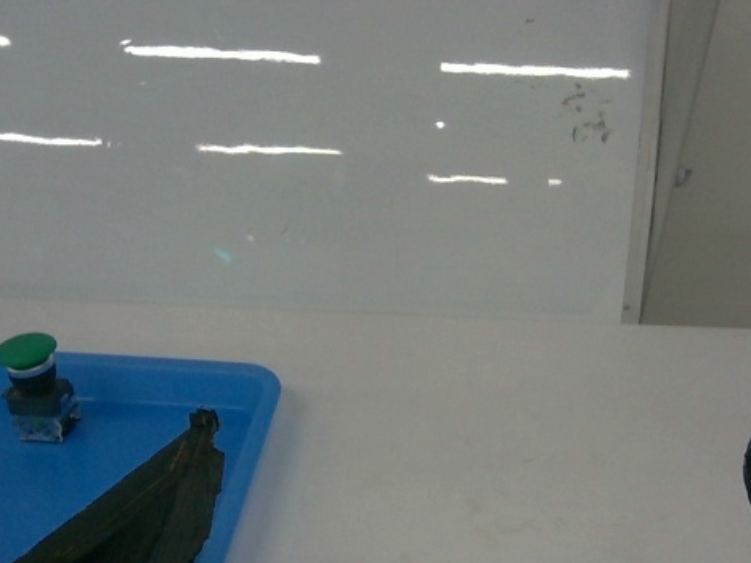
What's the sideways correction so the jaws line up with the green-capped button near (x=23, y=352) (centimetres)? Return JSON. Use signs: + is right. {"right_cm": -28.7}
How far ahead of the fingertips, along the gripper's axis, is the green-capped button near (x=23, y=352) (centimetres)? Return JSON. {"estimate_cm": 28.3}
